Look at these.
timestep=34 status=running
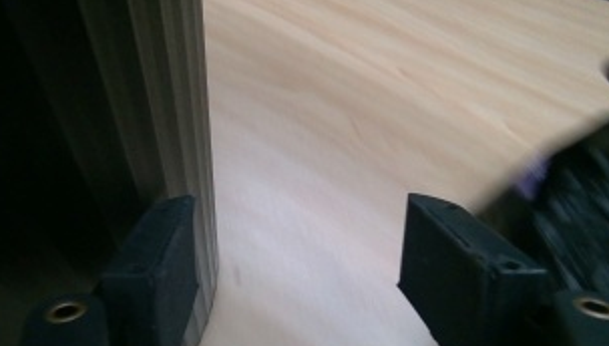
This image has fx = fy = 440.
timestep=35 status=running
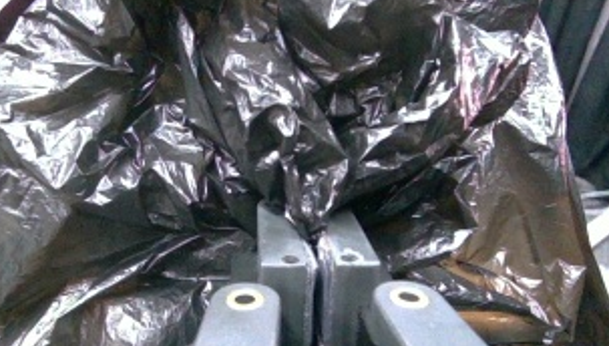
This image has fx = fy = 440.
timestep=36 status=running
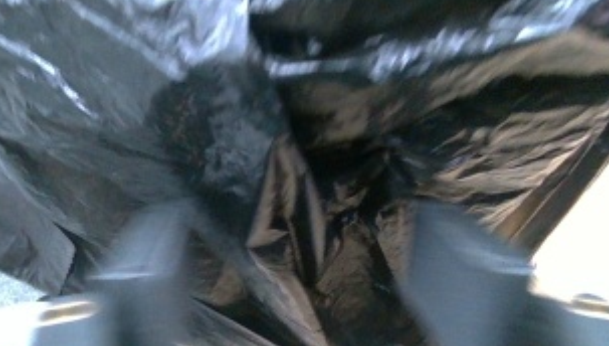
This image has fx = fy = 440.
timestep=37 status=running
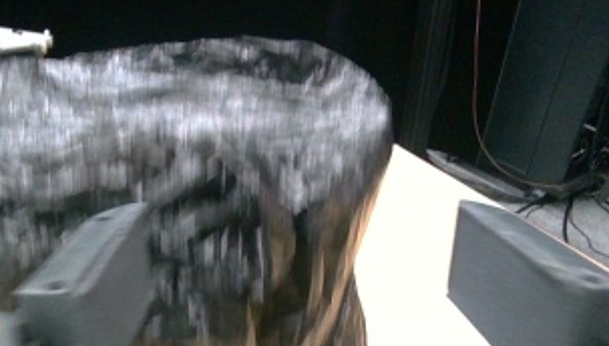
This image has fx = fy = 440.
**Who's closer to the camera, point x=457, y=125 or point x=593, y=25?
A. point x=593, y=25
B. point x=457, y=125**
A. point x=593, y=25

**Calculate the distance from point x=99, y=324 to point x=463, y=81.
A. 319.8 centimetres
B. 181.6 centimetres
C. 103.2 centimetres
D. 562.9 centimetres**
B. 181.6 centimetres

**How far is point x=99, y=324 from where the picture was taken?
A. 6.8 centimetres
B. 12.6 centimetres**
A. 6.8 centimetres

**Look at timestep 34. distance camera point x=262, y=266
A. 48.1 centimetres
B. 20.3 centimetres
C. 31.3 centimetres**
B. 20.3 centimetres

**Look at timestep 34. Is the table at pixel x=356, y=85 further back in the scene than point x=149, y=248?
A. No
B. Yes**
B. Yes

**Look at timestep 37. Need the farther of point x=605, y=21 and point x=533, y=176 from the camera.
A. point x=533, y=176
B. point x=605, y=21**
A. point x=533, y=176

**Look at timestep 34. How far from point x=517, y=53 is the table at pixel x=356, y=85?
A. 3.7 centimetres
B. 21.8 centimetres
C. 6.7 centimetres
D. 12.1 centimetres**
D. 12.1 centimetres

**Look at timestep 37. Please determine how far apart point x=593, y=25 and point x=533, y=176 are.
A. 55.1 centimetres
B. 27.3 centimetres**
A. 55.1 centimetres

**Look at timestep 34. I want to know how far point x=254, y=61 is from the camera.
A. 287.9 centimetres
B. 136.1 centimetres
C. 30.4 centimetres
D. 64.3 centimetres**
C. 30.4 centimetres

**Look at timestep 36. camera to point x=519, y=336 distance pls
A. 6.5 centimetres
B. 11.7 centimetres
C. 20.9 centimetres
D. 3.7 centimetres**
A. 6.5 centimetres

